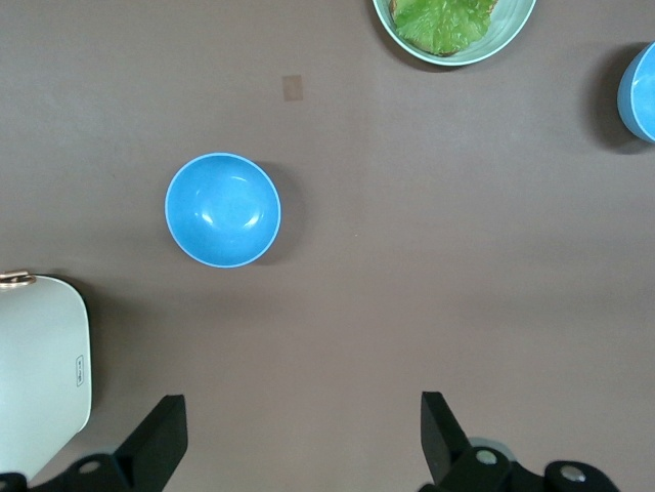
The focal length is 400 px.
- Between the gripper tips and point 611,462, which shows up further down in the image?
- point 611,462
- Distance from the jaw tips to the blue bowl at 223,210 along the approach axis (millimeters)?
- around 352 millimeters
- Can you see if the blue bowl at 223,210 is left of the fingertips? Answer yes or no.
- yes
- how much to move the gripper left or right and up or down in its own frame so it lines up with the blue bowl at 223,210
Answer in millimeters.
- 128 millimeters to the left, 83 millimeters up
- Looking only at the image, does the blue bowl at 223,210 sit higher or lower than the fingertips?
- higher
